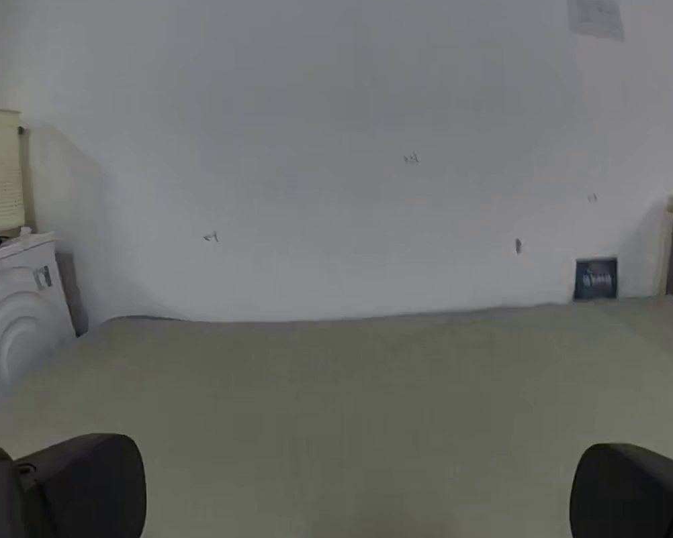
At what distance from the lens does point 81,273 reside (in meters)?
1.284

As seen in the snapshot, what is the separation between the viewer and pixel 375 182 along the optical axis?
111.0 centimetres

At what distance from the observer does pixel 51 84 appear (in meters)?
1.100

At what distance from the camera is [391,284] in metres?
1.185

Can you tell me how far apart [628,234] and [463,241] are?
624 millimetres

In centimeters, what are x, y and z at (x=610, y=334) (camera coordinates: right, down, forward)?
(67.7, 16.7, 77.8)

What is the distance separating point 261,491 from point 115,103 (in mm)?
1270

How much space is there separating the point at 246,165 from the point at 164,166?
293 millimetres

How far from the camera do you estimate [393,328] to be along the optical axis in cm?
100.0

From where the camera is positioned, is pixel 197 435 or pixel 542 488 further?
pixel 197 435

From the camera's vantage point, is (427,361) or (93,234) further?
(93,234)

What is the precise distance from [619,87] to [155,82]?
1551 millimetres

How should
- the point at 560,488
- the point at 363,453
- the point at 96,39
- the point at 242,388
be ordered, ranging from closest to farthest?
the point at 560,488
the point at 363,453
the point at 242,388
the point at 96,39

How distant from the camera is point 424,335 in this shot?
93.6cm

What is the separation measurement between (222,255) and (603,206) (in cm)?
127.9

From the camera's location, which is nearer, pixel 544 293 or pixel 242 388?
pixel 242 388

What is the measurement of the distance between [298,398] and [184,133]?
2.942ft

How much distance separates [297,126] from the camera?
1.087 m

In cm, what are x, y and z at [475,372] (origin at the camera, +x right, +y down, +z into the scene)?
(28.5, 21.7, 73.6)

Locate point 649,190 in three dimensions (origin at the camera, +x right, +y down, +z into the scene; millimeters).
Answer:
(1090, -277, 1017)

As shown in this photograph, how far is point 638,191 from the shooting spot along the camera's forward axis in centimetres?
102.4

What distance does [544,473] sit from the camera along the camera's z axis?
442 mm

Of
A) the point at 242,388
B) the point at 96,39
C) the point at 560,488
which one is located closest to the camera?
the point at 560,488
